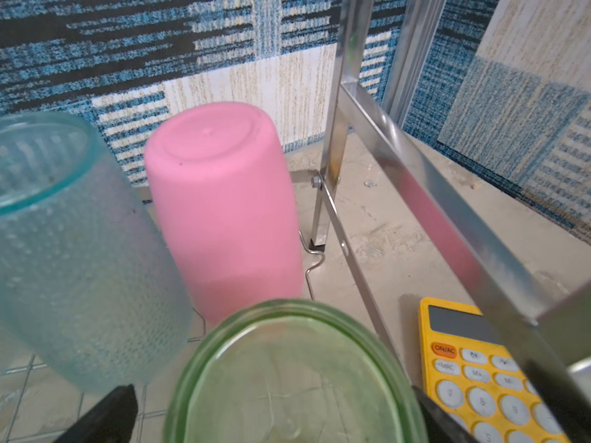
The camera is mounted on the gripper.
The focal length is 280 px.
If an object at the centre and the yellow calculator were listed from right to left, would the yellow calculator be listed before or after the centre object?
Before.

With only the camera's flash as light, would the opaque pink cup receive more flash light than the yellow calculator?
Yes.

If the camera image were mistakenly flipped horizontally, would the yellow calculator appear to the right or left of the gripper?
Left.

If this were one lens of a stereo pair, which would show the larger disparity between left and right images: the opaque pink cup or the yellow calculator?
The opaque pink cup.

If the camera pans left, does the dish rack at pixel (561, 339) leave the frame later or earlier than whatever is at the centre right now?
Earlier.

